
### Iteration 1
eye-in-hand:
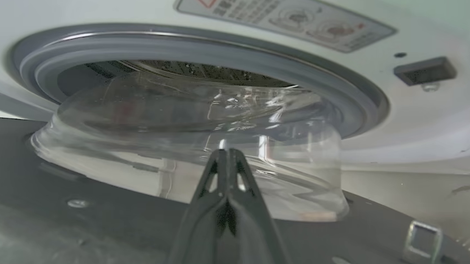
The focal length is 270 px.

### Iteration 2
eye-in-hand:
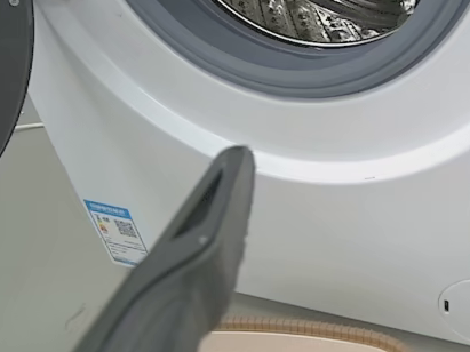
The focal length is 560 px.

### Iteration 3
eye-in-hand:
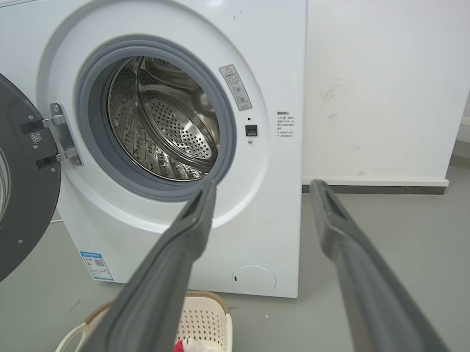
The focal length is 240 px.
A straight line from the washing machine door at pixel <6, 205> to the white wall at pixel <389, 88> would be 1.140 m long.
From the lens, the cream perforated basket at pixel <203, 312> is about 0.550 m away.
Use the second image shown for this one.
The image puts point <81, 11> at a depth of 0.550 m.
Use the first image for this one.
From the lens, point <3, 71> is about 0.199 m away.
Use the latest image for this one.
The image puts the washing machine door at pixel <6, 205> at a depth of 0.470 m.
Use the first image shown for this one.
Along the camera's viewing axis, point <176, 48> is 0.137 m out.
